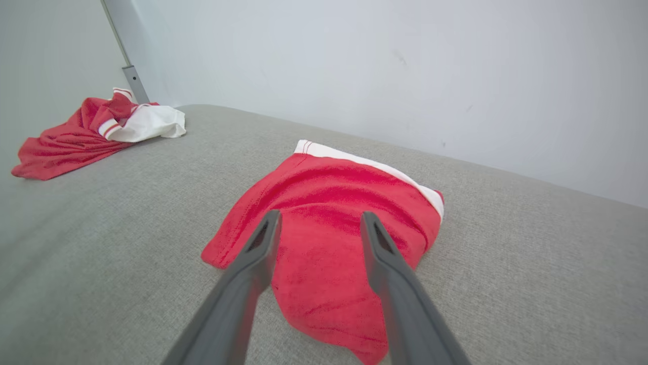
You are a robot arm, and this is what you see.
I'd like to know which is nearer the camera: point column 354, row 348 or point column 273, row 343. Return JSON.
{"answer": "point column 354, row 348"}
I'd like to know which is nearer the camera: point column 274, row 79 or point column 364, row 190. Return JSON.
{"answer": "point column 364, row 190"}
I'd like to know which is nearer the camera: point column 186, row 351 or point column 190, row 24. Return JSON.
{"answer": "point column 186, row 351"}
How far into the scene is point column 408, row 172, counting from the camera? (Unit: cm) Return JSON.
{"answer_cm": 30.2}
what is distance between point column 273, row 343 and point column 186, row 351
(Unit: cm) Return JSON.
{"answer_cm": 12.1}
